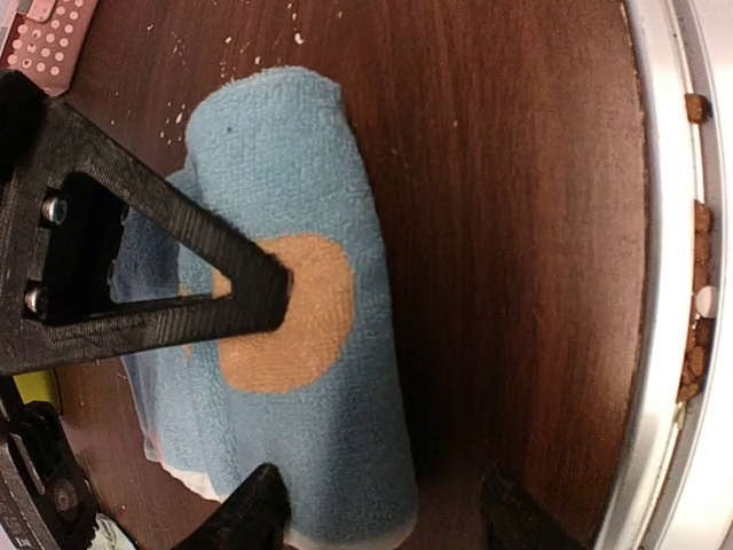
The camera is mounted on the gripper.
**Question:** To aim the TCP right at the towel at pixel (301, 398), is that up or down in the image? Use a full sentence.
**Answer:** To point straight at the towel, the robot's hand shifts in its camera picture up.

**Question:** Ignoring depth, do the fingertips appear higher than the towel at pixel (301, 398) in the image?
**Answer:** No.

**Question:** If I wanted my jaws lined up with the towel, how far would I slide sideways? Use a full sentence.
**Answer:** The lateral shift required before the jaws line up with the towel is 0.02 m to the left.

